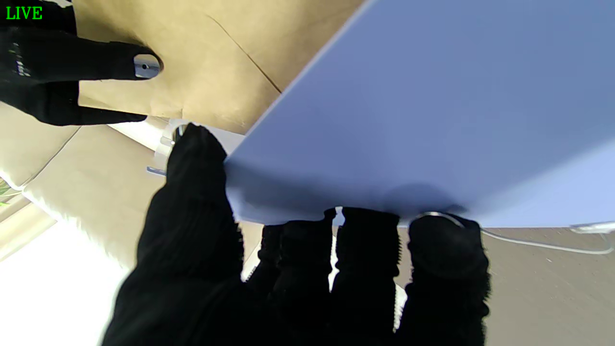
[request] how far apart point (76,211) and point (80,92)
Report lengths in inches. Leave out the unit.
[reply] 16.4
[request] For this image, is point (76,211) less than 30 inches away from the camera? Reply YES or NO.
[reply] YES
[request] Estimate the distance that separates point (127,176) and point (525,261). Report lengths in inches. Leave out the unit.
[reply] 24.9
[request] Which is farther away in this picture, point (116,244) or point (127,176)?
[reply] point (127,176)
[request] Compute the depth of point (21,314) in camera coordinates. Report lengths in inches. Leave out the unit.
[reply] 15.0
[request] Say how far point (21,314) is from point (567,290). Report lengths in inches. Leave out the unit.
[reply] 27.4
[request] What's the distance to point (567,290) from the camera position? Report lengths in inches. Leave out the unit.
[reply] 9.9
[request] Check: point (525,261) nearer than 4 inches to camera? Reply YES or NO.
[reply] NO
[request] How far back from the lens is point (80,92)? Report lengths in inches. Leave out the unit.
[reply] 6.8
